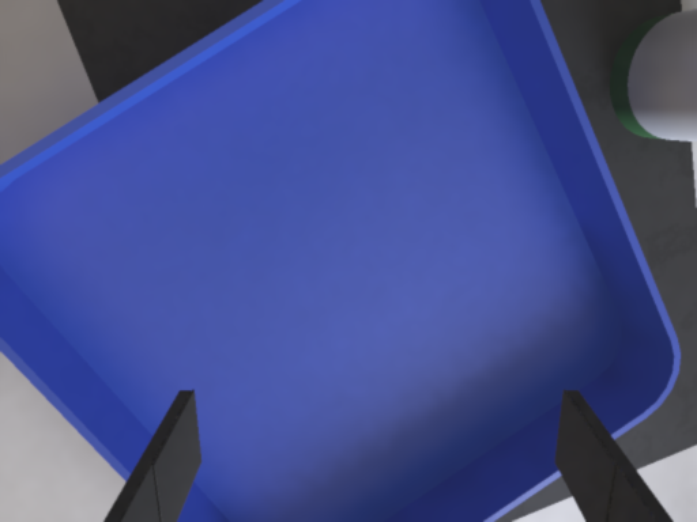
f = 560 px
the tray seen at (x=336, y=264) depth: 0.302 metres.
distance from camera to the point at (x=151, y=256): 0.280 metres.
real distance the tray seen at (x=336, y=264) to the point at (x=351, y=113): 0.079 metres.
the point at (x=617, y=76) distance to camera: 0.305 metres.
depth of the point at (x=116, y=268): 0.278 metres.
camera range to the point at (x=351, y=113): 0.283 metres.
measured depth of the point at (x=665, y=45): 0.275 metres.
